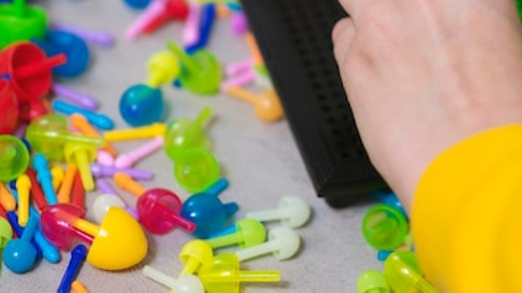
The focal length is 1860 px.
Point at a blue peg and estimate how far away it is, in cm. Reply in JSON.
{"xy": [22, 248], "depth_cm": 45.9}
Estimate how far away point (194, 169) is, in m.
0.489
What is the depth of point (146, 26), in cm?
53.0
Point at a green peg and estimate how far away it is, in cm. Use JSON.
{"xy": [16, 16], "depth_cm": 51.1}
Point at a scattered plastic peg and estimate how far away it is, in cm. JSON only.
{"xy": [99, 238], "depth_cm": 45.8}
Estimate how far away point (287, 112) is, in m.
0.497
